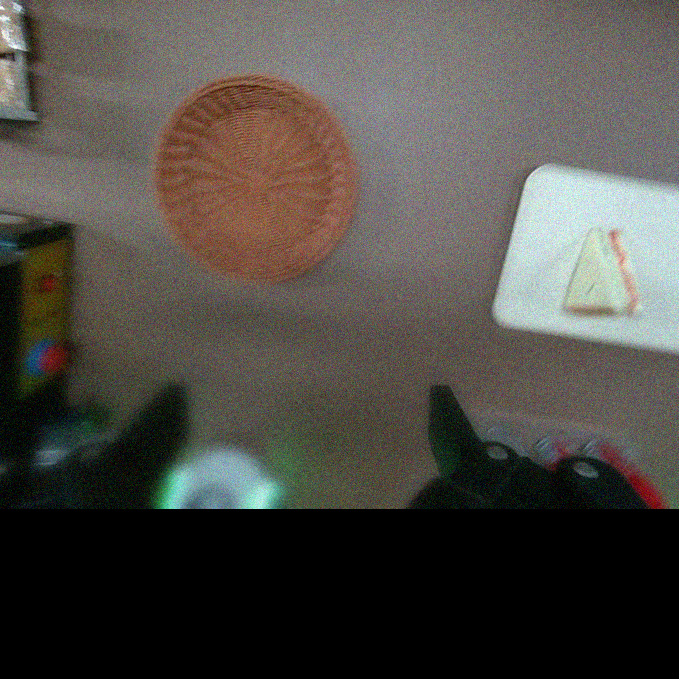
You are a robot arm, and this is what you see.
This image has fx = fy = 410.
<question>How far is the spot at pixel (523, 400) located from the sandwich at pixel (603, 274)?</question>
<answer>10.1 inches</answer>
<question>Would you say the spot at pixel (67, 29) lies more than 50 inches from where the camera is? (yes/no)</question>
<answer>no</answer>
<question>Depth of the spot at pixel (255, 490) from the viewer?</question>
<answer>28.0 inches</answer>
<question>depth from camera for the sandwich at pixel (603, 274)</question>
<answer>25.2 inches</answer>
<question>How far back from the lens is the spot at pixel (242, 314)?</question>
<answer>27.0 inches</answer>
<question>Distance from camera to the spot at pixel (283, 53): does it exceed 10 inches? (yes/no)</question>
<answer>yes</answer>
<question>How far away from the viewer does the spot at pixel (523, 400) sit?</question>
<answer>28.4 inches</answer>
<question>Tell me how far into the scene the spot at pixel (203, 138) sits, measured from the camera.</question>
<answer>23.9 inches</answer>
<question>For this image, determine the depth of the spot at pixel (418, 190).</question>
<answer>25.2 inches</answer>
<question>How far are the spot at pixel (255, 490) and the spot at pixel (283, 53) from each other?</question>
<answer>28.1 inches</answer>
